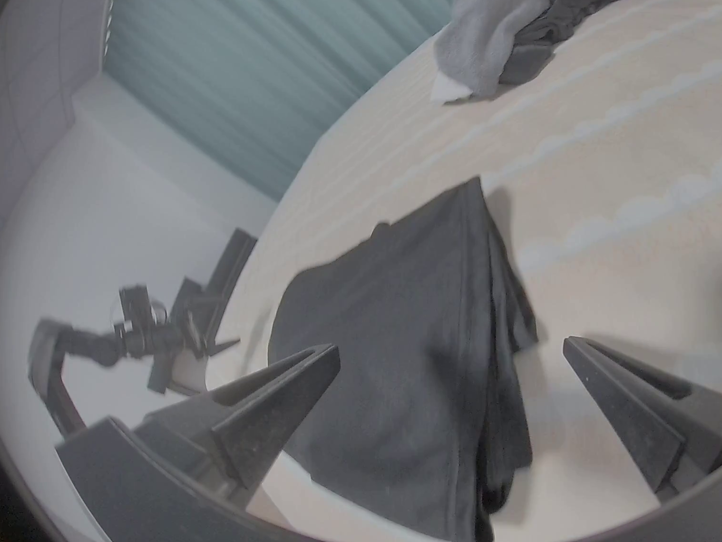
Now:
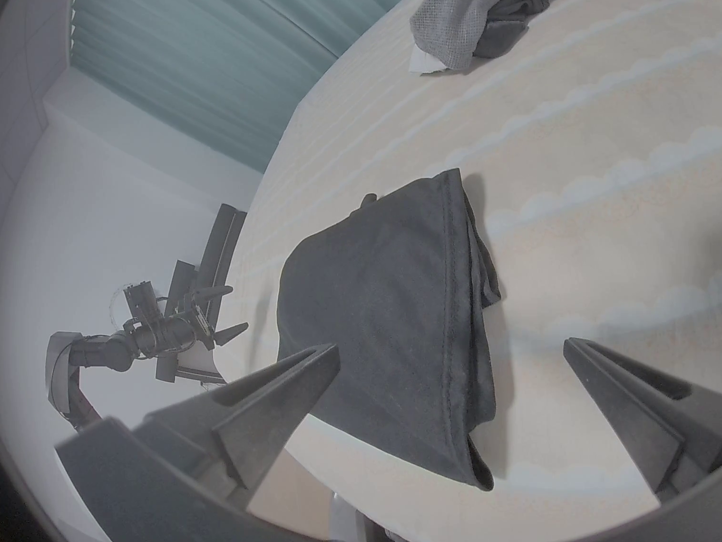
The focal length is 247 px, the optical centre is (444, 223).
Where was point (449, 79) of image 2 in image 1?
[474, 106]
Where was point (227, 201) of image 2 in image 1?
[241, 225]
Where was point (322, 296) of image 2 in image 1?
[318, 332]
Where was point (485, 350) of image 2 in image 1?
[522, 417]
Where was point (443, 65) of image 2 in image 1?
[468, 90]
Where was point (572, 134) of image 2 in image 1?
[618, 151]
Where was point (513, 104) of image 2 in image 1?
[546, 125]
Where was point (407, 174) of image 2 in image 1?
[425, 198]
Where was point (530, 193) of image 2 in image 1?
[574, 218]
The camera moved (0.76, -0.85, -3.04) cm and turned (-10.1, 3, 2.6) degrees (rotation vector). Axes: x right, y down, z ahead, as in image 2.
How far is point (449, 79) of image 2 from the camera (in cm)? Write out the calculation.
In image 1: (474, 106)
Lens distortion: too large to triangulate
Depth by eye ~ 27.6 cm
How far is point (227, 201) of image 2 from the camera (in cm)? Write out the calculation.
In image 1: (241, 225)
Lens distortion: too large to triangulate
Depth by eye ~ 186.3 cm
